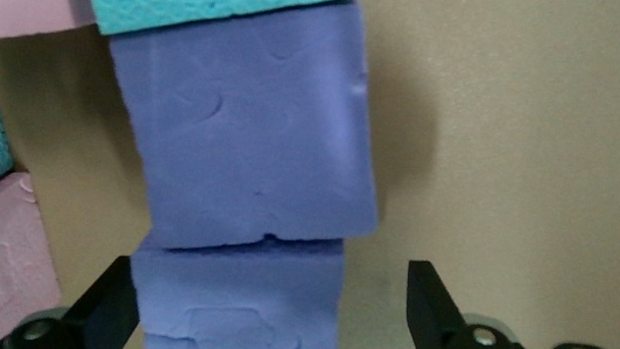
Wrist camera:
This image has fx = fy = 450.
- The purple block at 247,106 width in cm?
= 5.7
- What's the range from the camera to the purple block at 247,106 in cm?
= 10.8
